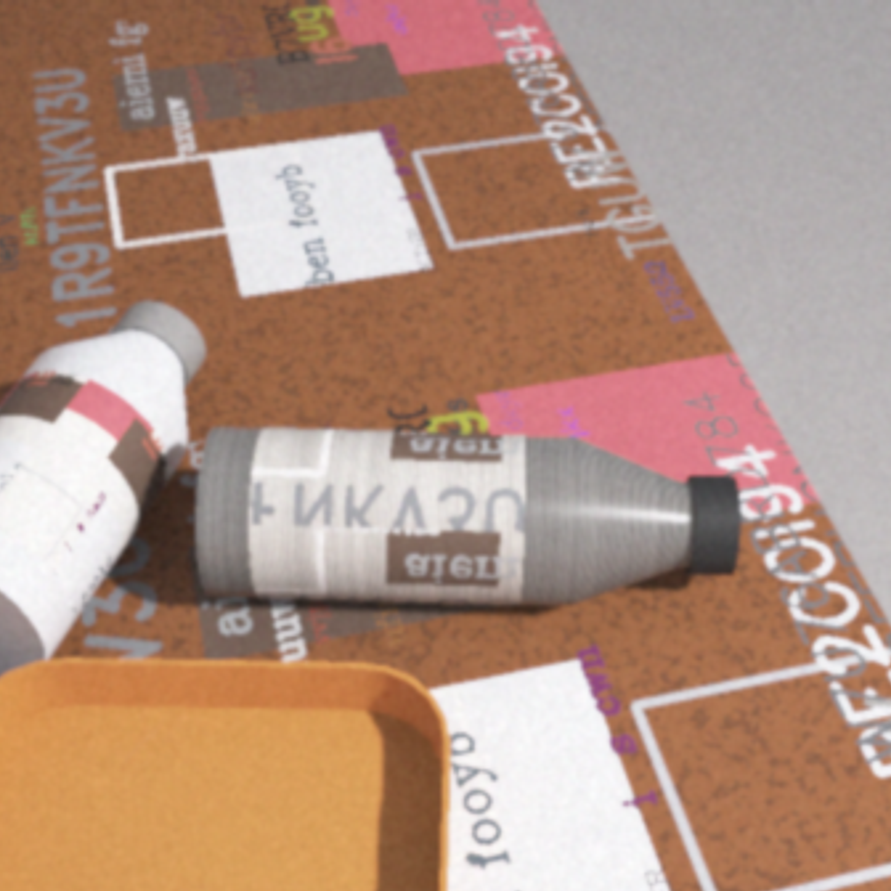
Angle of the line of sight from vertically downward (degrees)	45
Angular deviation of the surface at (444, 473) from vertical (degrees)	78
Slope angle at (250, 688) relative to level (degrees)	90
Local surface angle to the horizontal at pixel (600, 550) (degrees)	66
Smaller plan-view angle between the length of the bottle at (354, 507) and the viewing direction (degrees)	88
